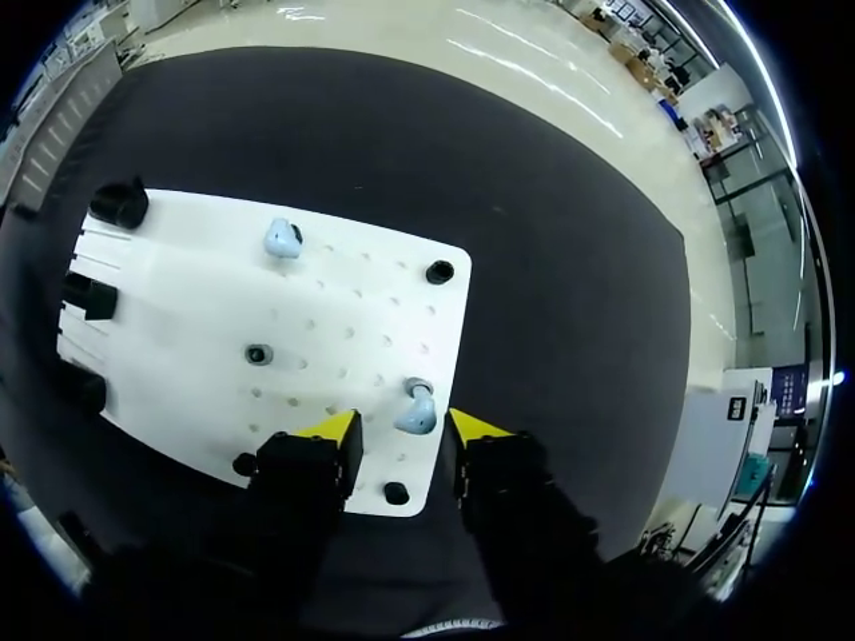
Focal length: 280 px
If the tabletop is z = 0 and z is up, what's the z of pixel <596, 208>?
0.0 cm.

